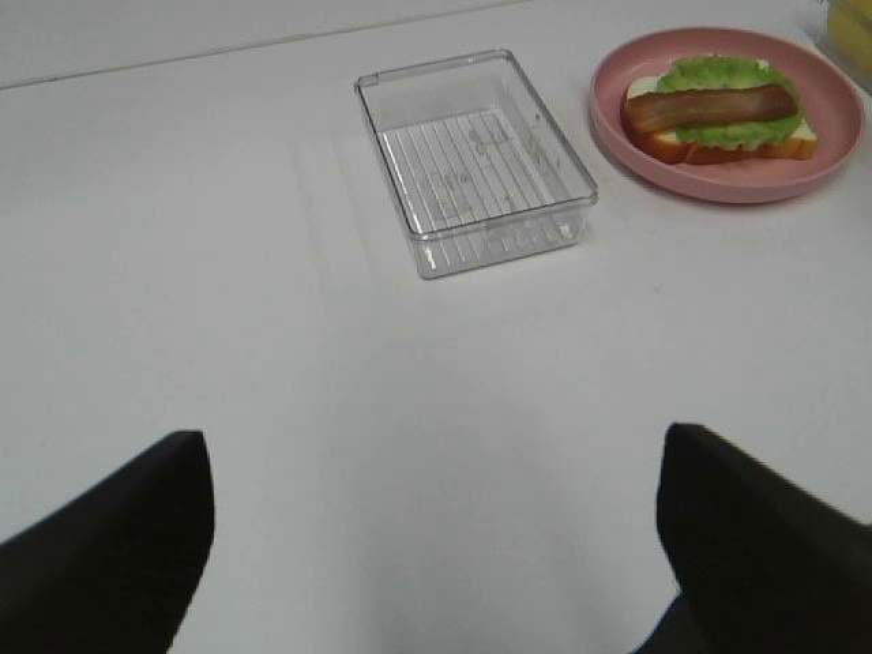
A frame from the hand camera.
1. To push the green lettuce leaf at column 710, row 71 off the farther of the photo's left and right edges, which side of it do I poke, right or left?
right
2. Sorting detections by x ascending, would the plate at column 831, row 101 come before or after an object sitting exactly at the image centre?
after
